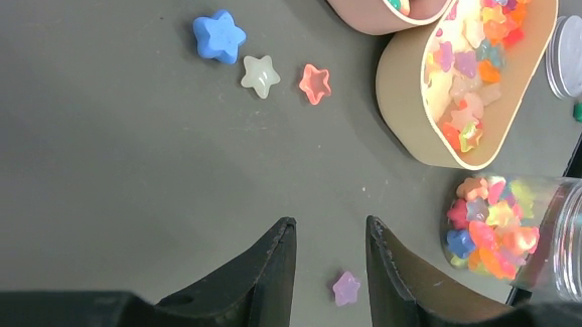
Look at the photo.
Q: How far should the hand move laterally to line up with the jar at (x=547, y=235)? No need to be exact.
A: 14 cm to the right.
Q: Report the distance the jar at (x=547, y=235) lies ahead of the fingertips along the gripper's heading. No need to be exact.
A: 5 cm.
